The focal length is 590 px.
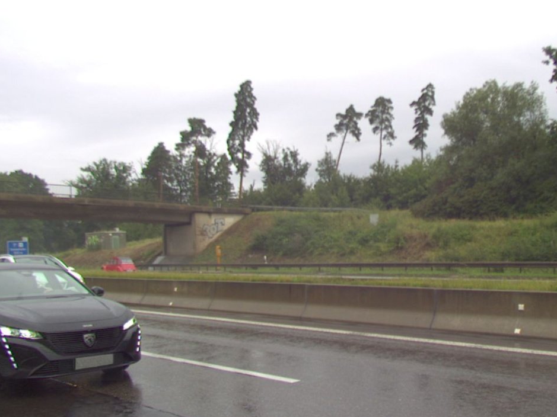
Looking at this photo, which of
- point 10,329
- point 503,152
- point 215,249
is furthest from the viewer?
point 215,249

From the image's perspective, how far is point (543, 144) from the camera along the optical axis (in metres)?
50.0

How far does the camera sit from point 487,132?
52080mm

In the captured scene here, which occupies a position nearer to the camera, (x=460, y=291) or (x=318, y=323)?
(x=460, y=291)

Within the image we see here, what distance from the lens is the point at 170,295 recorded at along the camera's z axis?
1770 cm

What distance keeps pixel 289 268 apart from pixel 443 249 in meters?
12.0

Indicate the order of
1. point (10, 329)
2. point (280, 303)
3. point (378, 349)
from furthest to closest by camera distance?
point (280, 303)
point (378, 349)
point (10, 329)

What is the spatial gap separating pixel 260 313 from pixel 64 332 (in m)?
7.59

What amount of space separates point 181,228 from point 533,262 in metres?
38.0

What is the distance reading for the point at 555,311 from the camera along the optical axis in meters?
9.36

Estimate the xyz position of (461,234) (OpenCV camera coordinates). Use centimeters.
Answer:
(1300, 175, 4066)

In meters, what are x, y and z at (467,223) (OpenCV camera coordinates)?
(14.48, 1.08, 44.01)

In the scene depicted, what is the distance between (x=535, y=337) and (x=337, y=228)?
1700 inches

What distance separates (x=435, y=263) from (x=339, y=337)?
29078 mm

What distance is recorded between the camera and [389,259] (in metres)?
44.3

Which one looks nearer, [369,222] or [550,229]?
[550,229]

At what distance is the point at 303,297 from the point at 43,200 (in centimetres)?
4219

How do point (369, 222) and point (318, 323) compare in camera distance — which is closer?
point (318, 323)

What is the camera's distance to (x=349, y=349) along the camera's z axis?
1250 cm

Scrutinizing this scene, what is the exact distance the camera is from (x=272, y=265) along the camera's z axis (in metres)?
53.2

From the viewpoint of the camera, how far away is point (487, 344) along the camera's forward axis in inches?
393

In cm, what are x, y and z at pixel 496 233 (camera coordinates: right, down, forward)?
(1490, 166, 3912)

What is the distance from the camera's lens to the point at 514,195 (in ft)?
154
